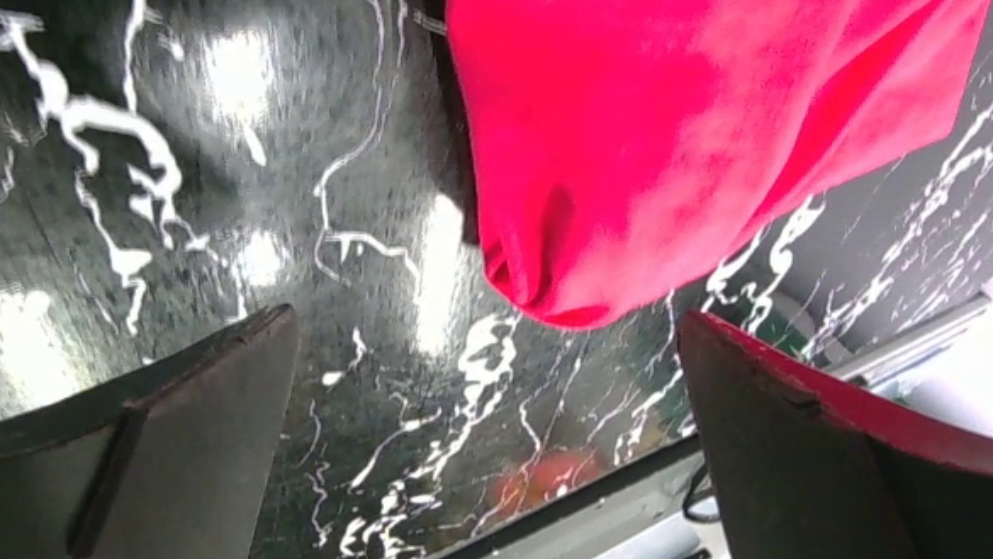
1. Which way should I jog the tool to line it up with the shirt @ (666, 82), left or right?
right
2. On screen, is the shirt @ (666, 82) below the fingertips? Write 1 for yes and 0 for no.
0
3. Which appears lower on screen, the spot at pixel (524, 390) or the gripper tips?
the spot at pixel (524, 390)
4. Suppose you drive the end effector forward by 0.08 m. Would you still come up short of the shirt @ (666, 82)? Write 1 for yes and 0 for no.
0
